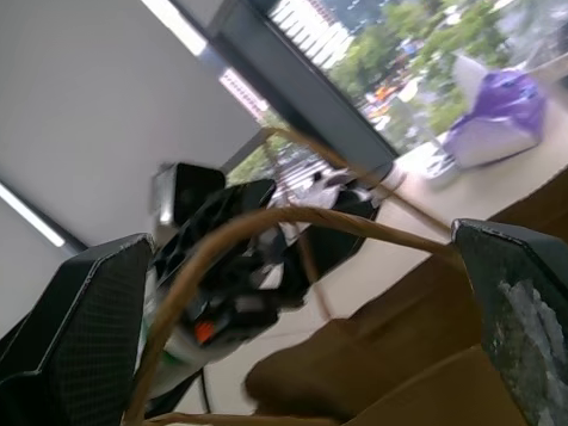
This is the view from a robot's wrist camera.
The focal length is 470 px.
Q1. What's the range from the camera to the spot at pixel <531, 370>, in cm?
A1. 7.7 cm

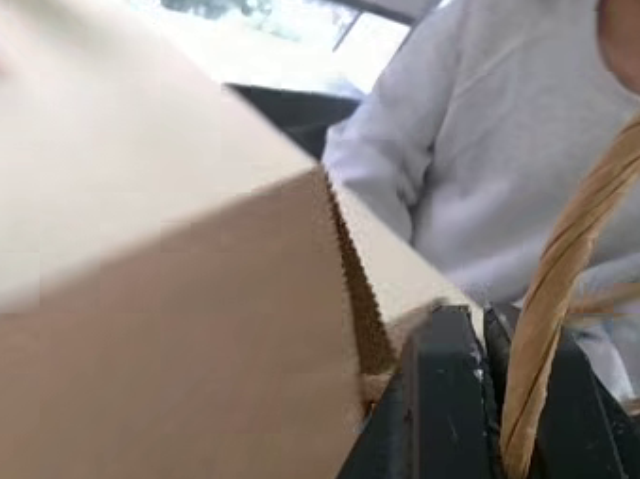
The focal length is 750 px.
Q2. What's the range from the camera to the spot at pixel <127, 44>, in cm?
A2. 61.8 cm

